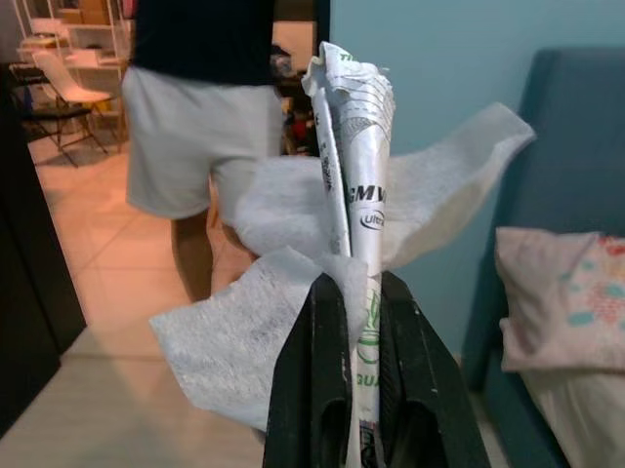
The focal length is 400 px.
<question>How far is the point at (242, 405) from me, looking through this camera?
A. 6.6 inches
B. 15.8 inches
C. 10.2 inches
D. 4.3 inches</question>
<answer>D. 4.3 inches</answer>
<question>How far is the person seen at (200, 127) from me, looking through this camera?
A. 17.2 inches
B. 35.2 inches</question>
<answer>B. 35.2 inches</answer>
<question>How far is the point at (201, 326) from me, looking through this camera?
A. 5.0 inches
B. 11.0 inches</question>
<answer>A. 5.0 inches</answer>
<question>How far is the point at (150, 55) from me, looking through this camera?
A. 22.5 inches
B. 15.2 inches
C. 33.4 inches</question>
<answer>C. 33.4 inches</answer>
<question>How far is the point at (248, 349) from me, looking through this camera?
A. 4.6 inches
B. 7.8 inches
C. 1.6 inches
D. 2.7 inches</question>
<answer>A. 4.6 inches</answer>
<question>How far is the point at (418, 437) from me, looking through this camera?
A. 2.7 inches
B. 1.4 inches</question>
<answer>A. 2.7 inches</answer>
